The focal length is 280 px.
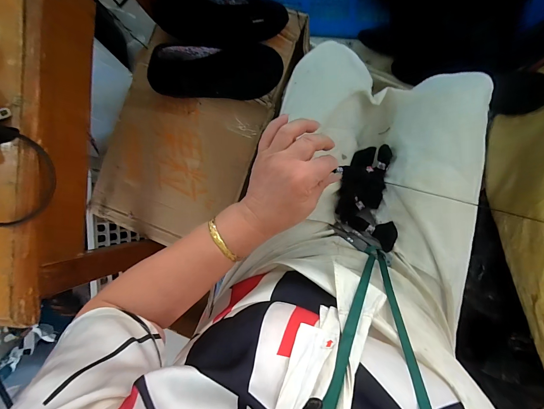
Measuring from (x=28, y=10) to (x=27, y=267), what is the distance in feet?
0.97

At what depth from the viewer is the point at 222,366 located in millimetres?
186

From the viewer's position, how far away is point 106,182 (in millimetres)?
615

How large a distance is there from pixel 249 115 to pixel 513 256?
2.090 feet

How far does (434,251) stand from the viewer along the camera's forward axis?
0.39 meters

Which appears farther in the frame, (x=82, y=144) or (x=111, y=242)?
(x=111, y=242)

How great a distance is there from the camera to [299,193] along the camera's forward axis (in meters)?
0.29

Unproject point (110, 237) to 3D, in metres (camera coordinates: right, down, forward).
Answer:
(-0.404, 0.083, 0.710)

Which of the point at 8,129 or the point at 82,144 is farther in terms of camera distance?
the point at 82,144

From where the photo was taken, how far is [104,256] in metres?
0.49

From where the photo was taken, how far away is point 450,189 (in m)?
0.39

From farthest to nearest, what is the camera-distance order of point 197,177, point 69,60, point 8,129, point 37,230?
point 197,177
point 69,60
point 37,230
point 8,129

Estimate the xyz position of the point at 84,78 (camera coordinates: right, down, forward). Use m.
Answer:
(-0.279, -0.187, 0.422)

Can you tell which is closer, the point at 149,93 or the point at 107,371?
the point at 107,371

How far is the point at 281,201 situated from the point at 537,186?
1.928 feet

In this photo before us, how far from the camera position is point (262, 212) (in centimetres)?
31.0

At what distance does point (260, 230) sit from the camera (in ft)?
1.05

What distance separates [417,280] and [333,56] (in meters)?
0.34

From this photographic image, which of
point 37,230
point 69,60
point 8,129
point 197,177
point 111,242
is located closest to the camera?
point 8,129

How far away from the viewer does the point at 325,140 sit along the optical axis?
0.32m

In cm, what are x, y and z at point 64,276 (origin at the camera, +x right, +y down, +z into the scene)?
(-29.8, 10.3, 40.7)

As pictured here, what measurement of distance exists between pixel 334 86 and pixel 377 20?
0.56m

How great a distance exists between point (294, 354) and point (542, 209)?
2.006 ft
